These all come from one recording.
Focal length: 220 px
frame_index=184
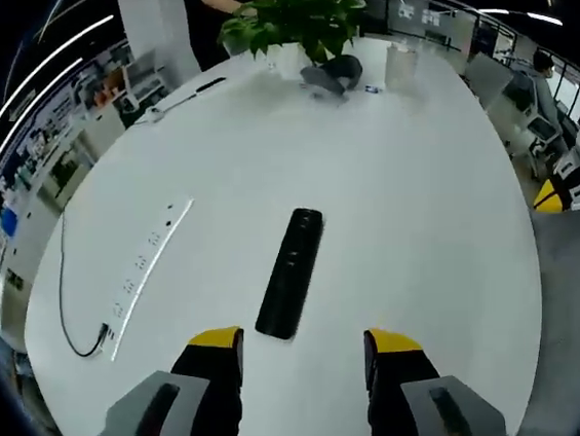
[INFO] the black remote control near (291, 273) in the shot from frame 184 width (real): 4.0 cm
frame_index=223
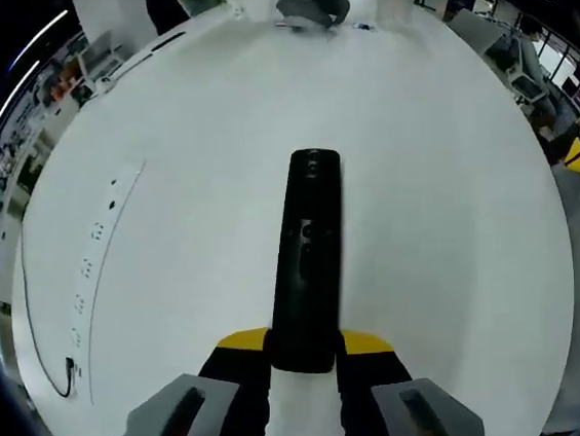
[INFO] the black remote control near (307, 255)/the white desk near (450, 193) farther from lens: the white desk
